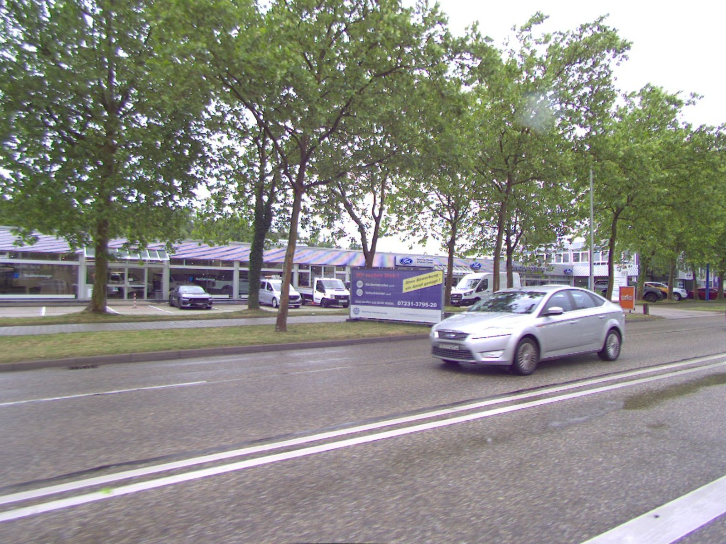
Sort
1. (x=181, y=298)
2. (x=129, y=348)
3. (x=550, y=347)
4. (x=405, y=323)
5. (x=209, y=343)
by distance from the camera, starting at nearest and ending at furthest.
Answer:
(x=550, y=347)
(x=129, y=348)
(x=209, y=343)
(x=405, y=323)
(x=181, y=298)

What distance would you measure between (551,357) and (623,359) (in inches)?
74.6

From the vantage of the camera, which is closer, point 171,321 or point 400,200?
point 171,321

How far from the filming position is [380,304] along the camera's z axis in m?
16.1

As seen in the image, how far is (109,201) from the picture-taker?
1240 cm

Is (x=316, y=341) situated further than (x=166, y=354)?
Yes

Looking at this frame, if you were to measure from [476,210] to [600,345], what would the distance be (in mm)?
23379

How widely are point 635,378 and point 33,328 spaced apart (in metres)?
13.9

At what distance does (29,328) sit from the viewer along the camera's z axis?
11.6m

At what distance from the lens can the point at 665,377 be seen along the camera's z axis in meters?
7.28

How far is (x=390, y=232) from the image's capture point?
92.9ft

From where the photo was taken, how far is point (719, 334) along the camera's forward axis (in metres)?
13.8

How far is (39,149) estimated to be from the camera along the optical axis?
15.0m

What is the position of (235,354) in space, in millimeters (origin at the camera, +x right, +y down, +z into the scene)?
(-2863, 1779, 9847)

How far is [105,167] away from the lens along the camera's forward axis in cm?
1404

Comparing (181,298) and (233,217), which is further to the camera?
(181,298)

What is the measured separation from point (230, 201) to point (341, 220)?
17.8 ft

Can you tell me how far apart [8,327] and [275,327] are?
282 inches

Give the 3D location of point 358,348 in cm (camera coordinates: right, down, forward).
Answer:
(-12, 173, 1042)

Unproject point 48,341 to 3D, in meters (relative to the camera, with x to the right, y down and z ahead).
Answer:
(-7.15, 1.52, 9.77)

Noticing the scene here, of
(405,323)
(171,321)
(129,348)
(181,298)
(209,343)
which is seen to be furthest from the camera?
(181,298)

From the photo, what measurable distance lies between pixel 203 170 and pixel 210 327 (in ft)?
21.9

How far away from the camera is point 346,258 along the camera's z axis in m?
38.7
